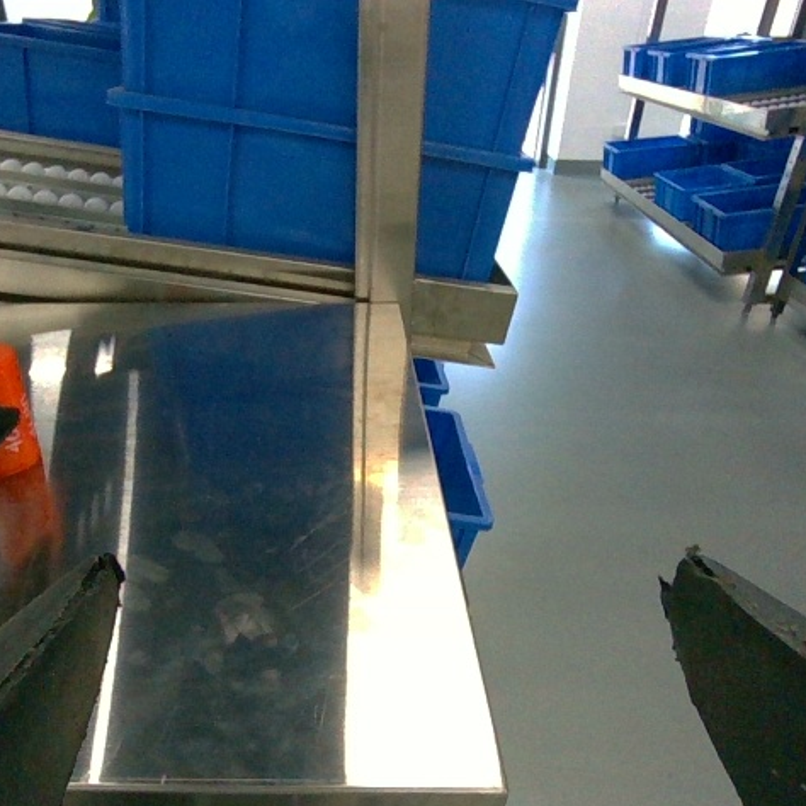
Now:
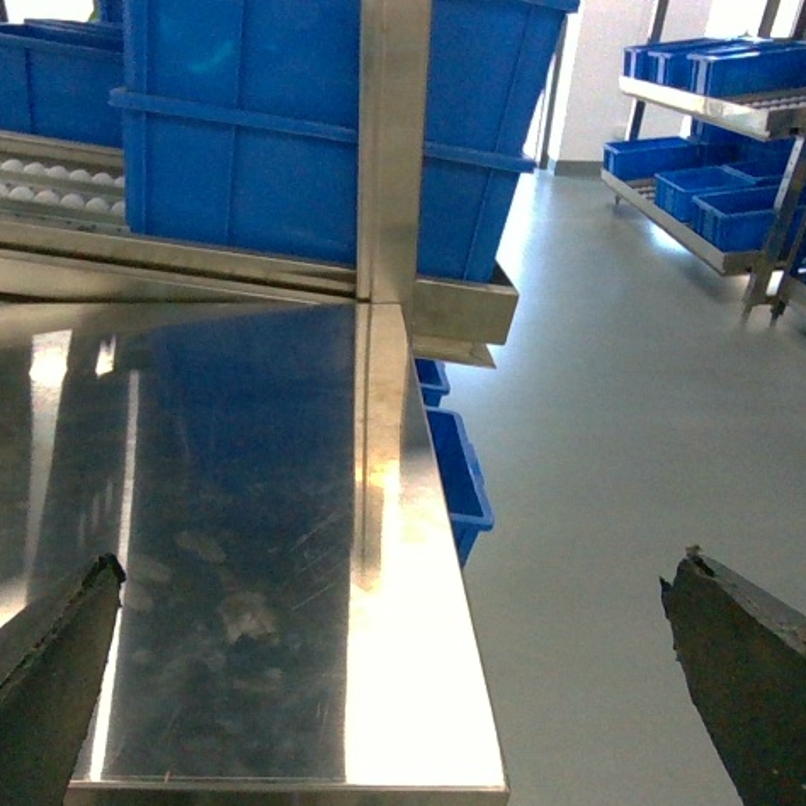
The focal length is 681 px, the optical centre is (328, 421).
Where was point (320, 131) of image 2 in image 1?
[319, 130]
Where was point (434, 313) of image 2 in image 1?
[433, 313]
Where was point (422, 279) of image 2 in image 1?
[421, 279]
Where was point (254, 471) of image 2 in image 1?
[252, 472]
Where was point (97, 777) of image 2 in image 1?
[96, 779]
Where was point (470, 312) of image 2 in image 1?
[469, 311]
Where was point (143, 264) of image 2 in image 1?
[142, 264]
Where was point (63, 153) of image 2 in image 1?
[62, 153]
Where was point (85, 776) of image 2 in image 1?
[84, 778]
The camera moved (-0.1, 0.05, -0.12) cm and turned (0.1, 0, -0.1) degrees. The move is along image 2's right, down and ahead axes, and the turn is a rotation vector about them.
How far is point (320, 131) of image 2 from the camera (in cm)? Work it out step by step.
In image 1: (319, 130)
Lens distortion: small
Without the rotation = (319, 130) rotated by (-0.1, 0, 0.1) degrees = (320, 131)
Parallax in x = 320 - 320 = 0 px, too small to triangulate
Estimated depth ≈ 74.0 cm
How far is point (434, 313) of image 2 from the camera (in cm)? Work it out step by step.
In image 1: (433, 313)
Lens distortion: small
Without the rotation = (433, 313) rotated by (-0.1, 0, 0.1) degrees = (433, 314)
Parallax in x = 433 - 434 = -1 px, too small to triangulate
Estimated depth ≈ 81.9 cm
